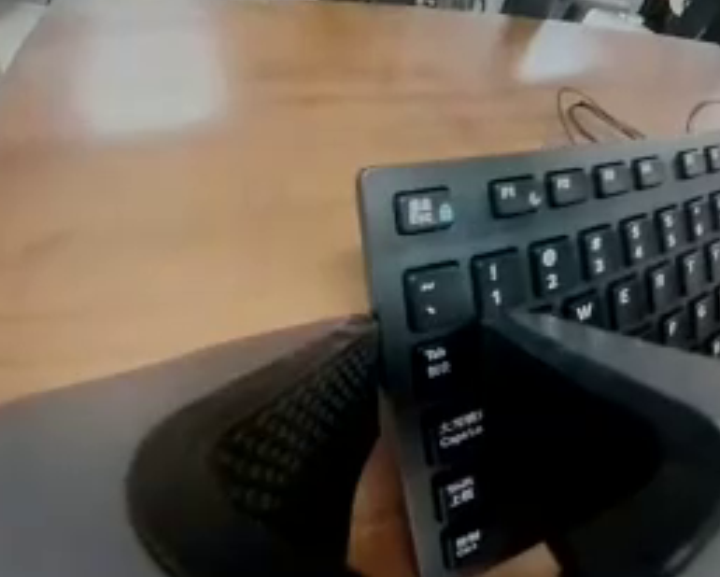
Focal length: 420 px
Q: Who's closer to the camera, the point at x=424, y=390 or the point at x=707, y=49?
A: I'd say the point at x=424, y=390.
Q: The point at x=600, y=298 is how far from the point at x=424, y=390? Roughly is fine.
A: Looks like 6 centimeters.
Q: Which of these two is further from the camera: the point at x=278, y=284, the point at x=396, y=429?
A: The point at x=278, y=284 is the farther one.
